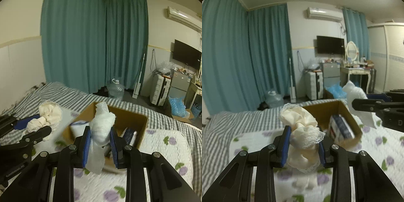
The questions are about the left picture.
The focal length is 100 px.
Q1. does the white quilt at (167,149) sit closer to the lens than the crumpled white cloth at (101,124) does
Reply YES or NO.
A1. NO

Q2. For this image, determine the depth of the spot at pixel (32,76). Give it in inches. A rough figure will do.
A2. I'd say 26 in.

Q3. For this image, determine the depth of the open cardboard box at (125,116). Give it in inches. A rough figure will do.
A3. Roughly 13 in.

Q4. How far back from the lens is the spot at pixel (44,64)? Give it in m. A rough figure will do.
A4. I'd estimate 0.76 m.

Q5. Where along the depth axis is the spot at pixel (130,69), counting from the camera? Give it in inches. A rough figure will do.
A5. Looks like 78 in.

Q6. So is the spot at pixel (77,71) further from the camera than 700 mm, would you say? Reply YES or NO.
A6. YES

